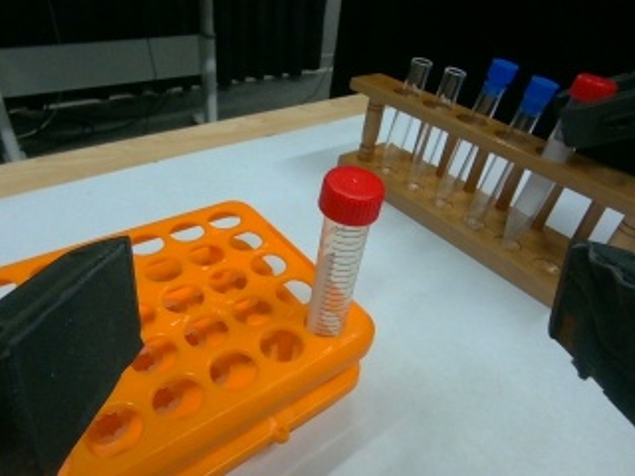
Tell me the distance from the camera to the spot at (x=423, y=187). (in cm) I'd estimate 36.5 centimeters.
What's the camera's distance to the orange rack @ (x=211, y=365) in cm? 16.5 centimeters from the camera.
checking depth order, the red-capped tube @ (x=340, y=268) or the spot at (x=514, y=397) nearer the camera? The red-capped tube @ (x=340, y=268), by the look of it.
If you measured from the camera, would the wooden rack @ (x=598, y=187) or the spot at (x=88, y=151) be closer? The wooden rack @ (x=598, y=187), by the look of it.
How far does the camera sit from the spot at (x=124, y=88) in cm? About 200.7 centimeters from the camera.
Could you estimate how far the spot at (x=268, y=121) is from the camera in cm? The spot at (x=268, y=121) sits about 52.7 centimeters away.
